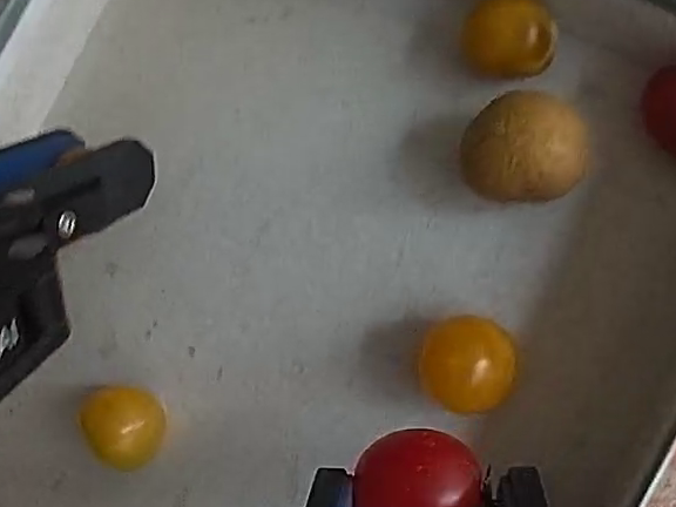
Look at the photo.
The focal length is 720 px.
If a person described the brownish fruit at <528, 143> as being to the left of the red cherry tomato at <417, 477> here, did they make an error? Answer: yes
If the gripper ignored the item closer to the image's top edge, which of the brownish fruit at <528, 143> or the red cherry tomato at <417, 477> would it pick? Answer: the red cherry tomato
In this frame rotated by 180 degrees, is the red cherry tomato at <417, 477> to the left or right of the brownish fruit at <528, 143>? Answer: right
